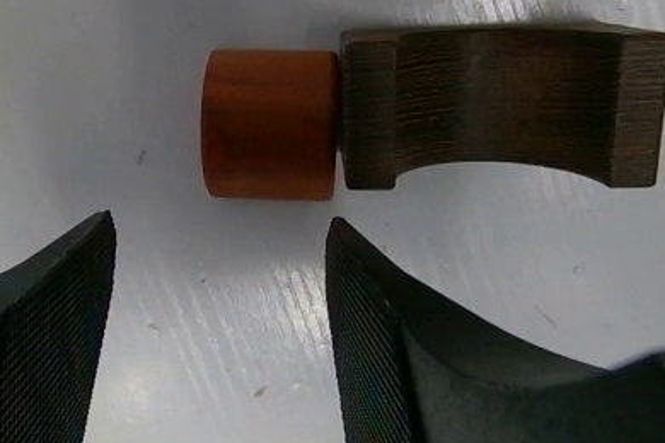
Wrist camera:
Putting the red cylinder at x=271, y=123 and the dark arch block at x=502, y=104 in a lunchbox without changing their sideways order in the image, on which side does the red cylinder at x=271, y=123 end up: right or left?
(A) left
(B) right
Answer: A
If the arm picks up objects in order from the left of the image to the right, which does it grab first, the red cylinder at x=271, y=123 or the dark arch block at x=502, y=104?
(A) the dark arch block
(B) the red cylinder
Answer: B
